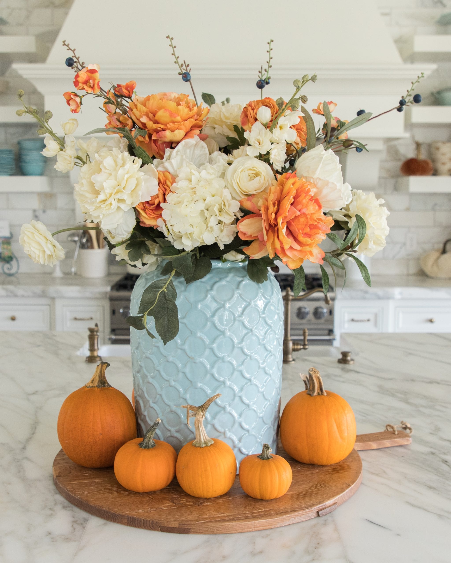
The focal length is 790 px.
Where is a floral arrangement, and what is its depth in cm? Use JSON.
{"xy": [212, 184], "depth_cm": 100.5}
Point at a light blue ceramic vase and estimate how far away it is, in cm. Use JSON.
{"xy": [213, 360], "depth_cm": 111.3}
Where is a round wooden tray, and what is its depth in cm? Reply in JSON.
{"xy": [208, 512], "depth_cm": 106.1}
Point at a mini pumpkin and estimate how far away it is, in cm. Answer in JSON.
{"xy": [204, 459], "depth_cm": 106.8}
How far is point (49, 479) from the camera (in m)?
1.181
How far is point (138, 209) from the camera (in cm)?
103.5
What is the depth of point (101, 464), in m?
1.167
